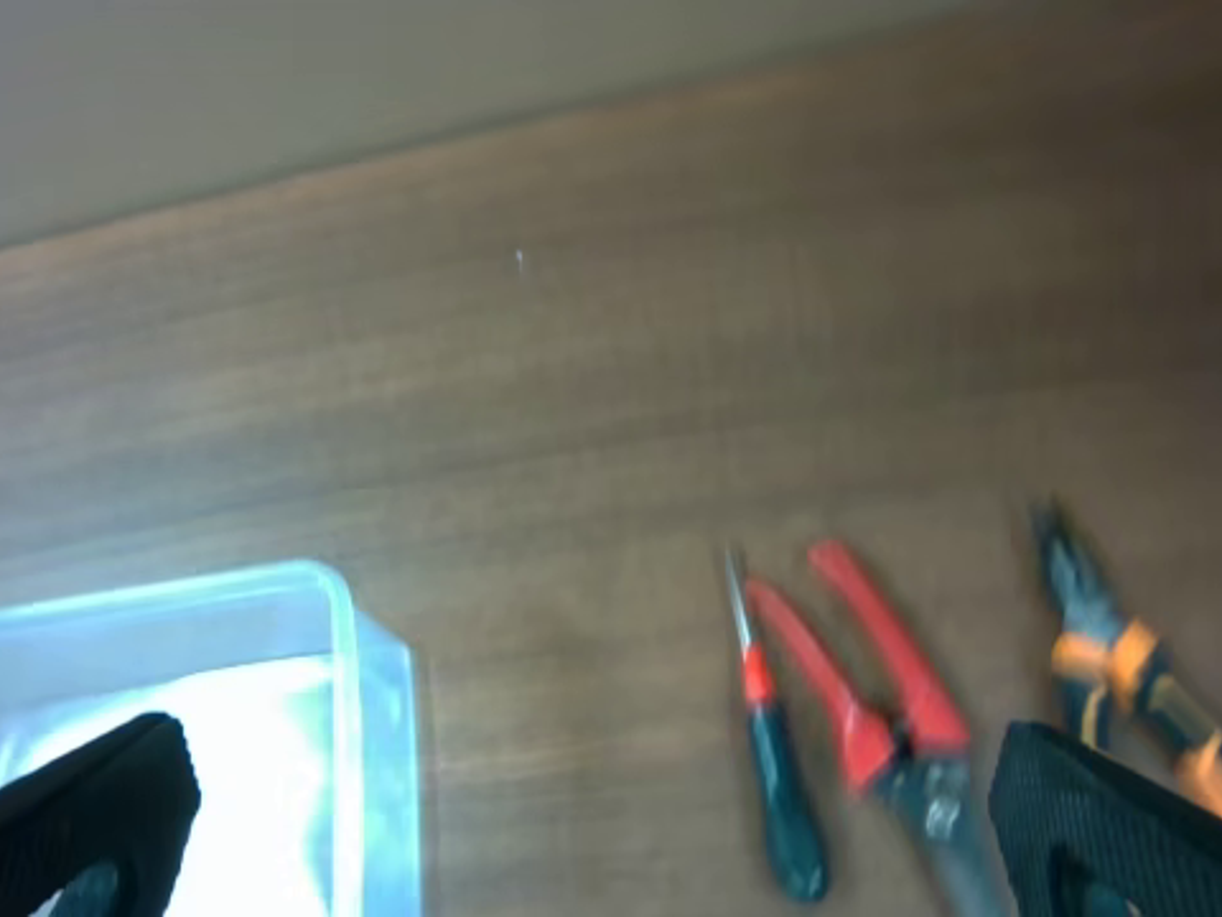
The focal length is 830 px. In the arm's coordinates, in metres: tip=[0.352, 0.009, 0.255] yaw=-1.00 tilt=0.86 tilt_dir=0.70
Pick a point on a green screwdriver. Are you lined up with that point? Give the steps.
Green screwdriver: pixel (798, 864)
Where the gripper would land if lowered straight down: (695, 805)
Error right in the image ≈ 0.039 m
Error up in the image ≈ -0.021 m
Image right, in the arm's axes = (cos(yaw), sin(yaw)) = (cos(-1.00), sin(-1.00)) = (0.540, -0.841)
Image up, in the arm's axes = (-sin(yaw), cos(yaw)) = (0.841, 0.540)
Move = error right × image right + error up × image up = 0.039 × (0.540, -0.841) + (-0.021) × (0.841, 0.540) = (0.003, -0.044) m
Goal = tip + move = (0.352, 0.009) + (0.003, -0.044) = (0.355, -0.035) m
Length of the move = √(0.003² + (-0.044)²) = 0.044 m
Lined up (within 0.02 m)? 0.044 ≥ 0.02, so no
